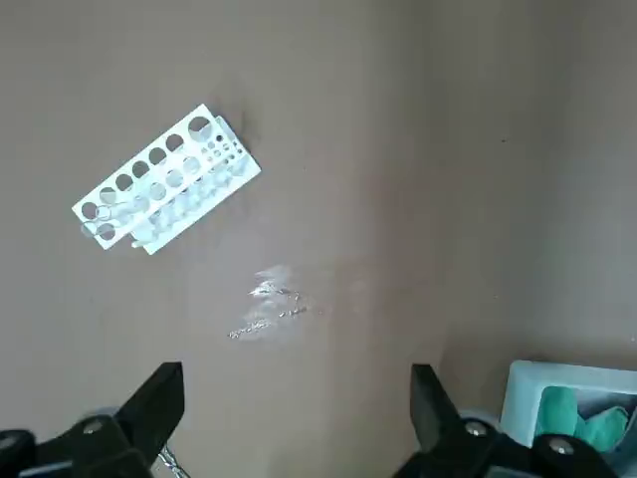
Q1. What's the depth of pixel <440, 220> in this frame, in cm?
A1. Approximately 59.2 centimeters.

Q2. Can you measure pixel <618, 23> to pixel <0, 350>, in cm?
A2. My estimate is 106.7 centimeters.

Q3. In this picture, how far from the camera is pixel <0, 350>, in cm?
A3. Depth: 62.9 centimeters.

